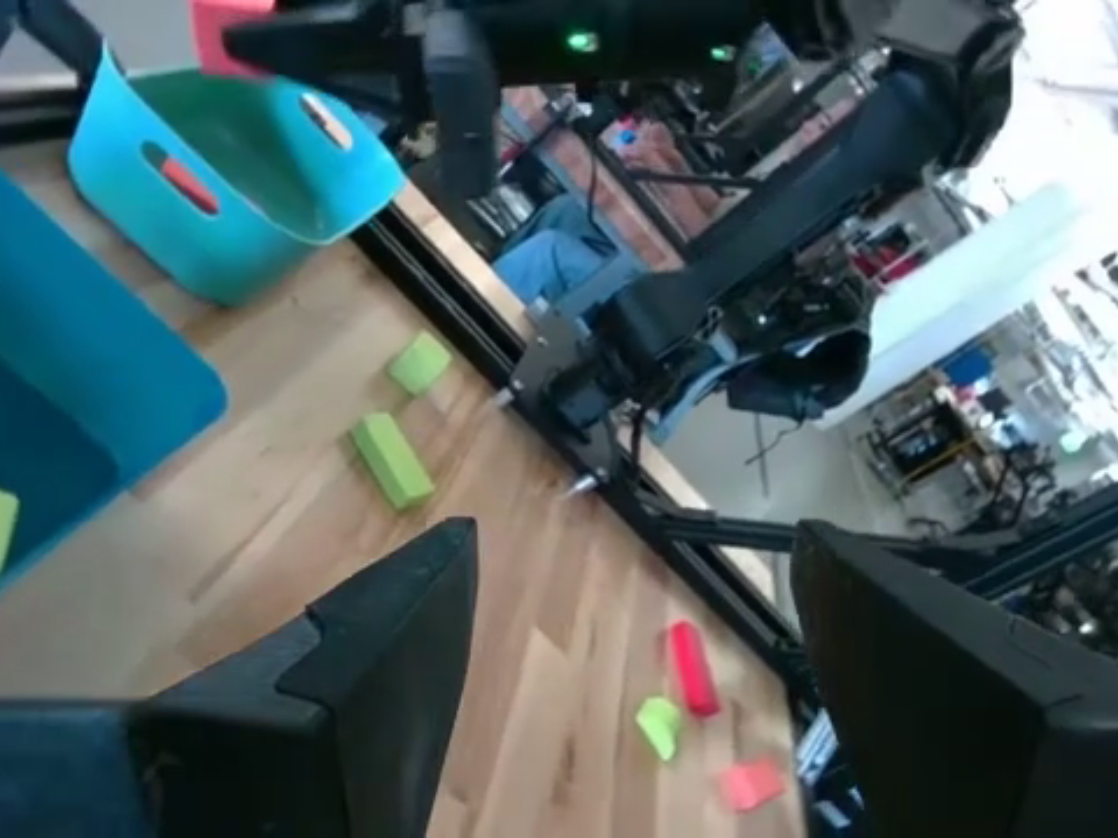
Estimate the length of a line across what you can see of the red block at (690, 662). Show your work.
Real size ~ 7.9 cm
Opposite edges: (679, 622), (705, 716)
Size in pixels = sqrt((705 - 679)**2 + (716 - 622)**2) = 98 px
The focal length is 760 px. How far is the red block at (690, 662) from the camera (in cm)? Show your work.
Distance = focal length * real size / size in pixels = 760 * 7.9 / 98 = 61.3 cm
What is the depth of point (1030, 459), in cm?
414.7
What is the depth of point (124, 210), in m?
0.407
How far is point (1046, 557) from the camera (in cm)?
65.6
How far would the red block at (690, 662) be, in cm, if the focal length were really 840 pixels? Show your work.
Distance = focal length * real size / size in pixels = 840 * 7.9 / 98 = 67.7 cm
